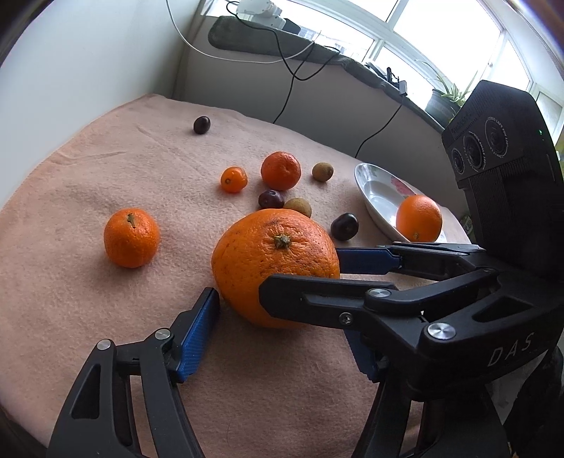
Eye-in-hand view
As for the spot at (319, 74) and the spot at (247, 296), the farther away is the spot at (319, 74).
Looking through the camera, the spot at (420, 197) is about twenty-three centimetres away.
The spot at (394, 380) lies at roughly five centimetres from the camera.
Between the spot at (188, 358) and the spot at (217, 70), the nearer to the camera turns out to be the spot at (188, 358).
